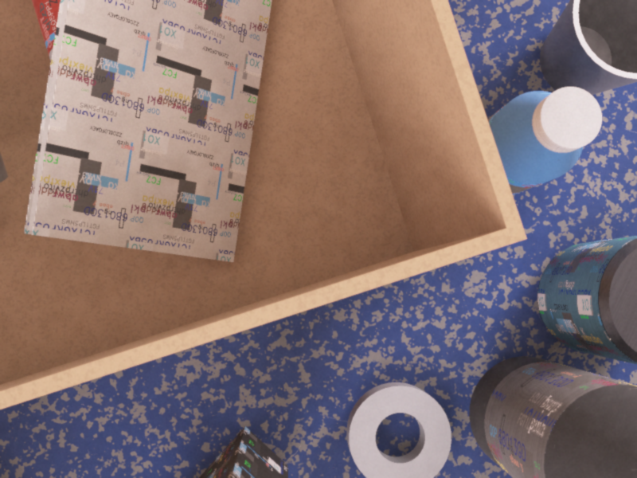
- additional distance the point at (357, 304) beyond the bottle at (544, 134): 14.3 centimetres.
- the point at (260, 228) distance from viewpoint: 52.1 centimetres.
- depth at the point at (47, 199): 42.2 centimetres.
